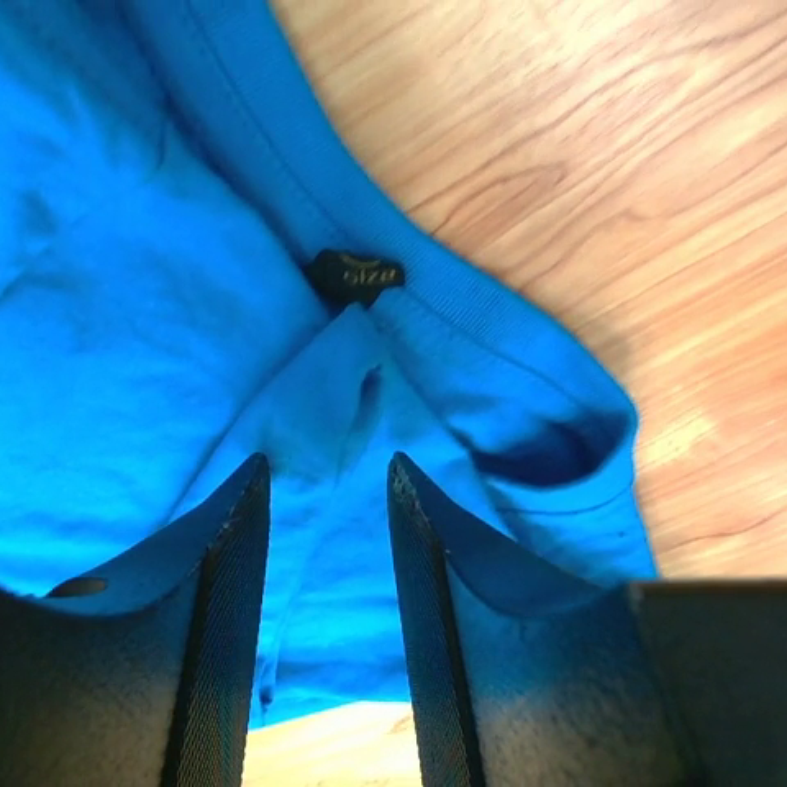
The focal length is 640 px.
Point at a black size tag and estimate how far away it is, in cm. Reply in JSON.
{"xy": [343, 277], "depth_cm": 13.2}
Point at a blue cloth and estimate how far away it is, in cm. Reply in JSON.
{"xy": [76, 197], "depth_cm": 12.1}
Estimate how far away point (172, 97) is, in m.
0.12
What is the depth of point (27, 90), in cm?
10.7
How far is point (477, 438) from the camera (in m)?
0.16
